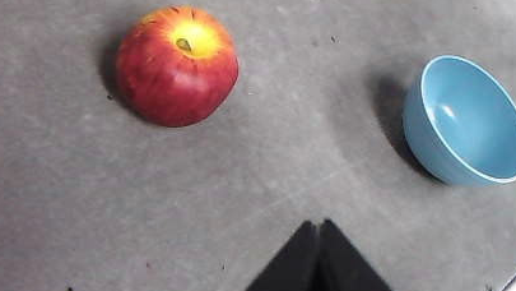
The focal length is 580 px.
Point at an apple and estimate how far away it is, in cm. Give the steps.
Pixel: (177, 64)
Endpoints: (133, 109), (219, 23)
Size in the image = √((219 - 133)² + (109 - 23)²) = 122 px
Physical size ≈ 7.5 cm
Depth = focal length · physical size / size in the image = 580 · 7.5 / 122 = 35.7 cm
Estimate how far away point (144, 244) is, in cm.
34.1
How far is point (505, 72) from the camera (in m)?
0.665
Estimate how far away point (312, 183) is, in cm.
43.3
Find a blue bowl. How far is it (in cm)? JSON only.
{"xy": [464, 126], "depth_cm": 54.4}
